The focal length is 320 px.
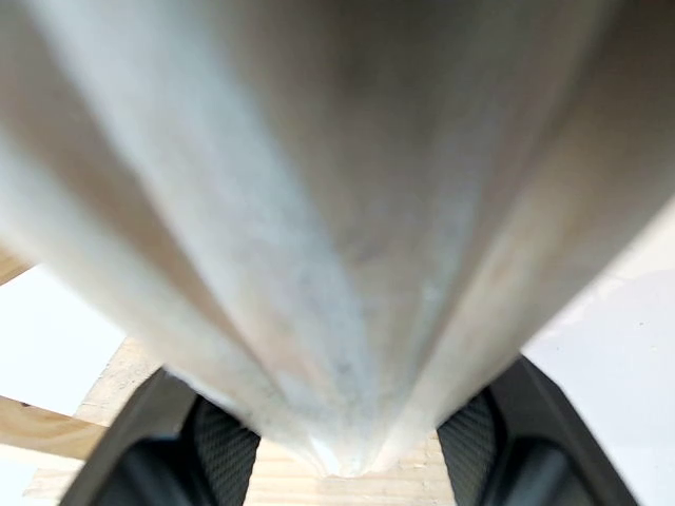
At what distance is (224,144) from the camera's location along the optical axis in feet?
0.221

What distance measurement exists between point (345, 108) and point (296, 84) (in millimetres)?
10

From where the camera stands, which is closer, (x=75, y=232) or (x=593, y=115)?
(x=593, y=115)

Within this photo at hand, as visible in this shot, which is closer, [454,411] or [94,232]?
[454,411]

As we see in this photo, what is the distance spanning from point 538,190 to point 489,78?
0.024 meters

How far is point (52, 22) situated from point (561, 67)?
0.346 feet

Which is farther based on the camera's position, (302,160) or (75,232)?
(75,232)

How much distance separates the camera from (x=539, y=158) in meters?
0.065

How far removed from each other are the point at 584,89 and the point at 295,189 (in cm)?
6.0

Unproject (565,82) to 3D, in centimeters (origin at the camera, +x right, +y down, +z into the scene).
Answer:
(4.2, -3.7, 6.1)

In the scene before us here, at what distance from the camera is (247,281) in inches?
2.79

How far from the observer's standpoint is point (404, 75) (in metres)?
0.060

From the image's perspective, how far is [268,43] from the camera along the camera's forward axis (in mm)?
61

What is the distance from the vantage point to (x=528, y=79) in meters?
0.061

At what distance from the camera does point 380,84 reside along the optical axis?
0.061 meters

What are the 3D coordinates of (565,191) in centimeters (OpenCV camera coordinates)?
(4.8, -1.8, 6.9)

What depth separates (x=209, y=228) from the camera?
72mm

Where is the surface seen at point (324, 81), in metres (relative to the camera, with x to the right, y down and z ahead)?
(-0.004, -0.037, 0.061)

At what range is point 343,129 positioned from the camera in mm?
63

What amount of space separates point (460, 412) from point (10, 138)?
0.409ft
